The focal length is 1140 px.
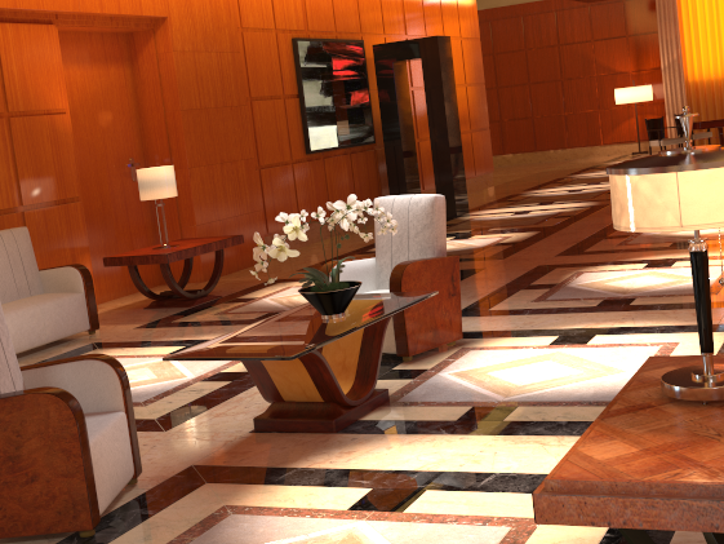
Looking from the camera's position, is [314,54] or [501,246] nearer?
[501,246]

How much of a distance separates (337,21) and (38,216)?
6.61m

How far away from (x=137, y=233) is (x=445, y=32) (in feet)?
29.0

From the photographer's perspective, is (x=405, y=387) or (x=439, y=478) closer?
(x=439, y=478)

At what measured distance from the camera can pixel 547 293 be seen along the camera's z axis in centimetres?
874

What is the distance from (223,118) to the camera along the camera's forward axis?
12440 millimetres

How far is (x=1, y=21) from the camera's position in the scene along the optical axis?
31.9 ft

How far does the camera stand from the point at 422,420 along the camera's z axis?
558cm

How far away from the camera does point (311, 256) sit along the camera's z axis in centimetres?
1313

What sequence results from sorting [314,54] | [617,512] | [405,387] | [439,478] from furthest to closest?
[314,54]
[405,387]
[439,478]
[617,512]

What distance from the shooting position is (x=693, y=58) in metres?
25.2

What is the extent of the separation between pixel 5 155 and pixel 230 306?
2274mm

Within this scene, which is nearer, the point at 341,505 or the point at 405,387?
the point at 341,505

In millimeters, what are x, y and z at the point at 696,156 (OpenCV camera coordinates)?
(874, -300, 2964)

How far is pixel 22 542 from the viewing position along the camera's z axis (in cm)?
454

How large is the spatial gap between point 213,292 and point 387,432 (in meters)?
5.86

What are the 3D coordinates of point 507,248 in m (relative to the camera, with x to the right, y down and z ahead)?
(1.50, -0.24, 11.72)

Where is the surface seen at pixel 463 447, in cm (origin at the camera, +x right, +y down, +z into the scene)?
(45, 77, 506)

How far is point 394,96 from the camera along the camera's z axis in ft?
52.2

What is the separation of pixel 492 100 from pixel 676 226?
24.8m

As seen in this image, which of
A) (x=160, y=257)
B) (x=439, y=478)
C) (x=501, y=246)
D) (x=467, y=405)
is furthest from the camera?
(x=501, y=246)

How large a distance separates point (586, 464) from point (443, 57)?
43.9 feet

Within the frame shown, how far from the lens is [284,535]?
4.25 m
